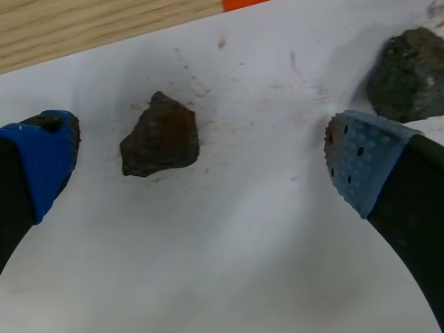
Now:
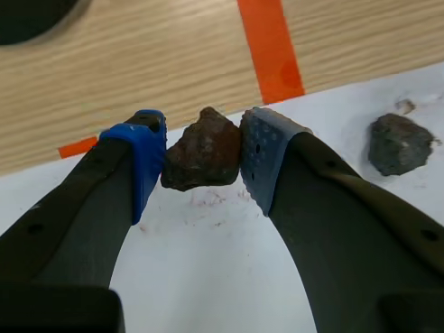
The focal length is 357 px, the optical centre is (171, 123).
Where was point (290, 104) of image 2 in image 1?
[265, 9]
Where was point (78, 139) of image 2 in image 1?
out of view
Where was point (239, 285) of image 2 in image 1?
[185, 249]
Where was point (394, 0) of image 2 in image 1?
out of view
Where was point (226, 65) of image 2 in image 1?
out of view
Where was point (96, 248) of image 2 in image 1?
on the gripper
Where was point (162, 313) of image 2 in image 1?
[91, 279]
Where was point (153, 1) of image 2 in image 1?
out of view
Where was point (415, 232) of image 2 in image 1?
on the gripper
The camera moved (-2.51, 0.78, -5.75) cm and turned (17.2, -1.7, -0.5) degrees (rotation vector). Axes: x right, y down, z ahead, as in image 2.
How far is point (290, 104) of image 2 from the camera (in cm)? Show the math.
Match in image 1: (265, 9)
Lens distortion: small
Corrected for the turn = (265, 9) rotated by (-17.2, 1.7, 0.5) degrees = (272, 120)
Parallax in x = 272 − 290 = -18 px
Pixels from centre = 272 − 171 = 101 px
Depth = (focal length × move right − pixels from centre × move ahead) / parallax = (357 × (-2.51) − 101 × (-5.75)) / (-18) = (-896.07 − (-580.75)) / (-18) = -315.32 / (-18) = 17.5 cm
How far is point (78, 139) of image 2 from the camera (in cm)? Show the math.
Match in image 1: out of view, so can't triangulate
Depth by eye ≈ 17.5 cm
